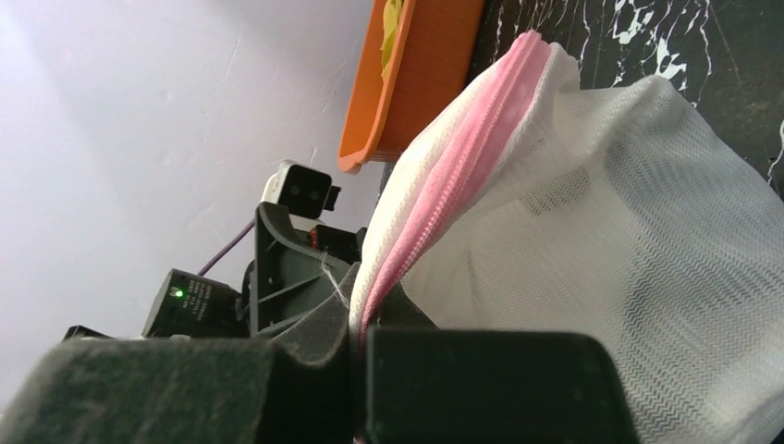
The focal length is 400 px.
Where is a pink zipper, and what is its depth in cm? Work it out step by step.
Position in the image: (461, 171)
Edge pixels: (428, 176), (470, 200)
Size in pixels = sqrt((470 - 428)^2 + (200 - 176)^2) = 48 px
Physical size ≈ 1.2 cm
Distance = focal length * physical size / size in pixels = 400 * 1.2 / 48 = 10.0 cm
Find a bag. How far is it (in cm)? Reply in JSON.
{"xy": [575, 216], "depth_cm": 17.2}
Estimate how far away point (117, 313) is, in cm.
70.6
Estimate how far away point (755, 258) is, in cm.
15.3
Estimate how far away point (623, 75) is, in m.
0.257
